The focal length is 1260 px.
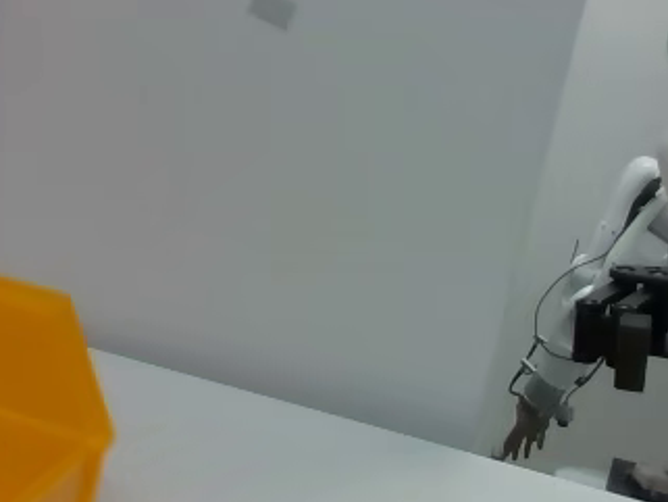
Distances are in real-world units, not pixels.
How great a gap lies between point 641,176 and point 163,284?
1.489 m

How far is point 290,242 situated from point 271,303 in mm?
48

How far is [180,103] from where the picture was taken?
35.49 inches

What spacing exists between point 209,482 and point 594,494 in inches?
10.78

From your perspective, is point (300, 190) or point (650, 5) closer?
point (300, 190)

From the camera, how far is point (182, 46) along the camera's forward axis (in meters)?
0.892

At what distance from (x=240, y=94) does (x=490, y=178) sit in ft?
0.605

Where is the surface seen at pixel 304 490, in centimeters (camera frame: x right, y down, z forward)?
(-1.7, 13.9, 73.5)

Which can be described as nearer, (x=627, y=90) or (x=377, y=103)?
(x=377, y=103)

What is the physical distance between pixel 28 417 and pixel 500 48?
0.438m

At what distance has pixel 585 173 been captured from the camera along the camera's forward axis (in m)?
2.729

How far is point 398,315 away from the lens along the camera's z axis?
919 mm

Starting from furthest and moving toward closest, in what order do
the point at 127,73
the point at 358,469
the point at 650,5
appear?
the point at 650,5 > the point at 127,73 > the point at 358,469

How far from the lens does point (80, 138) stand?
3.004 feet

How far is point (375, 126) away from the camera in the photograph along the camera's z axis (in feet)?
2.916

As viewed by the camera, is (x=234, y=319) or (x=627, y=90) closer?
(x=234, y=319)

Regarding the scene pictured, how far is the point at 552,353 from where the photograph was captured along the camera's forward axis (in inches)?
83.57

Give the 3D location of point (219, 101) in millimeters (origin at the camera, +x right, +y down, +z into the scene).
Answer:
(-81, -107, 898)

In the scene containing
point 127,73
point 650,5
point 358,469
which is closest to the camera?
point 358,469

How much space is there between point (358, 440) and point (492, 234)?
176 millimetres

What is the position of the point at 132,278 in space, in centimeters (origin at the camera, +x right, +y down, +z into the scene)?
(-15.0, 2.0, 93.6)

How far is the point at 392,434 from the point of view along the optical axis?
2.859 ft

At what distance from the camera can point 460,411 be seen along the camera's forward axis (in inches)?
36.57
